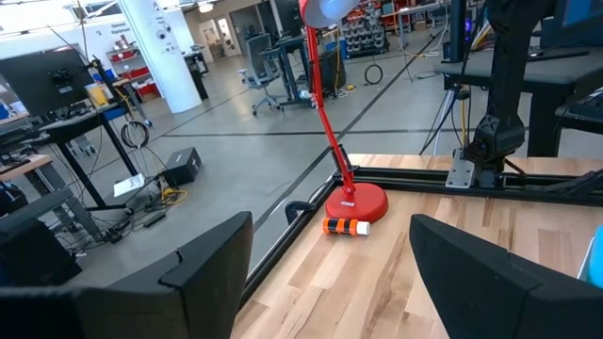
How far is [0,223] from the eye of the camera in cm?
200.6

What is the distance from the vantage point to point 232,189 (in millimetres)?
2840

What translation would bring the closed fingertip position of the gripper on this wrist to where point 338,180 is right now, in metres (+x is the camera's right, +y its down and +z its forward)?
(0.084, 0.003, 0.723)

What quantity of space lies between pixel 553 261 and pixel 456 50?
32.72 inches

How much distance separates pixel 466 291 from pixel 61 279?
291.0 cm

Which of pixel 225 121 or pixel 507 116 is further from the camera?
pixel 225 121

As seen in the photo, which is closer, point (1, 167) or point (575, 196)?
point (575, 196)

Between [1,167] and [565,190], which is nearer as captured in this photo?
[565,190]

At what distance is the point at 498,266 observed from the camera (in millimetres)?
67

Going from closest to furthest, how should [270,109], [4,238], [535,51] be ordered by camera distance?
[535,51]
[4,238]
[270,109]

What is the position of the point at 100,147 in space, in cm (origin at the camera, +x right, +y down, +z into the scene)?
(-313.7, -38.5, 465.2)

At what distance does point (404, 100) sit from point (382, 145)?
3.966 ft

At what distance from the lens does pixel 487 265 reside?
0.07 meters

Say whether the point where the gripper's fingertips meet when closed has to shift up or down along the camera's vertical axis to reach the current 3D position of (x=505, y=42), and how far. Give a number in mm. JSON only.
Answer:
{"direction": "up", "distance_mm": 228}

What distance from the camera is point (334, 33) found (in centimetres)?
536.9

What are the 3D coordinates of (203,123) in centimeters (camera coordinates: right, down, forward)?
(-165.2, -80.1, 502.3)

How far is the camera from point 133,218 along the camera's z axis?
282.8cm

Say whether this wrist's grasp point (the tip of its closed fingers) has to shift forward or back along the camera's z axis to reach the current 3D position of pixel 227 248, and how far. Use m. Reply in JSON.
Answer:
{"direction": "back", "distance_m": 0.028}

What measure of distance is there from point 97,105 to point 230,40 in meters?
3.76

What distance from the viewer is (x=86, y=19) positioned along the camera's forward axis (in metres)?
5.01

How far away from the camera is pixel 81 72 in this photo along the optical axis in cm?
260.7

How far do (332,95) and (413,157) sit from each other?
3.91m

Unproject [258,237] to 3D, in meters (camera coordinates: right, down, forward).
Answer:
(-0.318, 0.456, 2.127)

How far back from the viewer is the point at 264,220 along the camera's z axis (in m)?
2.27

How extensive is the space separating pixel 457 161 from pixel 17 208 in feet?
9.52

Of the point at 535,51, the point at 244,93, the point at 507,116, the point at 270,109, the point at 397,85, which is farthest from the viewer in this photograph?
the point at 244,93

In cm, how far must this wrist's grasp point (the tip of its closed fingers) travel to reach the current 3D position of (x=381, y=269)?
49.4
